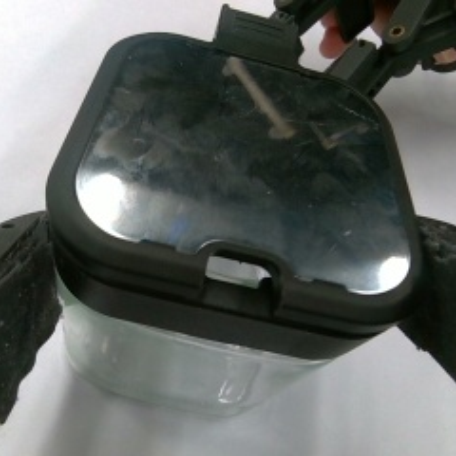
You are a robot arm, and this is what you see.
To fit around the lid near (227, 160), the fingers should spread 6.4 centimetres.
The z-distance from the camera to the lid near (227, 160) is 8.5 centimetres.
